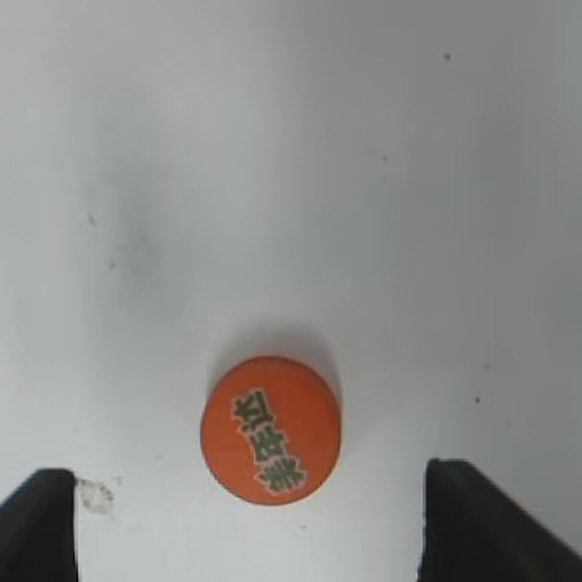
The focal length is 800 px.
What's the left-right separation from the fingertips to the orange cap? Right: 0.5 centimetres.
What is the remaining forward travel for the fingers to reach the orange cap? 3.5 centimetres.
